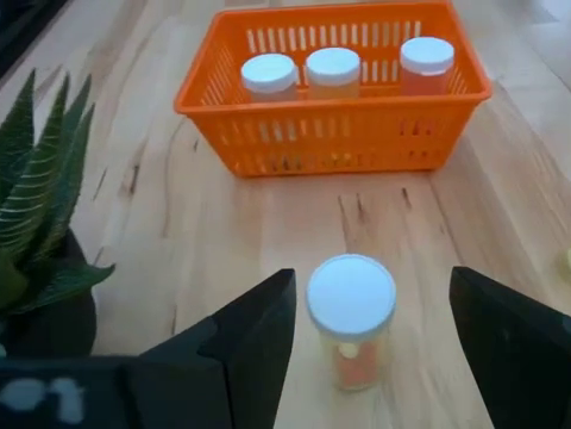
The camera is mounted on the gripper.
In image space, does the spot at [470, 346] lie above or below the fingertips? below
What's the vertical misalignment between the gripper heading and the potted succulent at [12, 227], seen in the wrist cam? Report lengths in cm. up 1.8 cm
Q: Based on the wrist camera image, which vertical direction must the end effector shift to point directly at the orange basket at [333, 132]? up
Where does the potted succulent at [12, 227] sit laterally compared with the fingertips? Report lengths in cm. left 9.9 cm
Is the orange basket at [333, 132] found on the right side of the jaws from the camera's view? no
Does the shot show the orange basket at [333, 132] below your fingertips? no
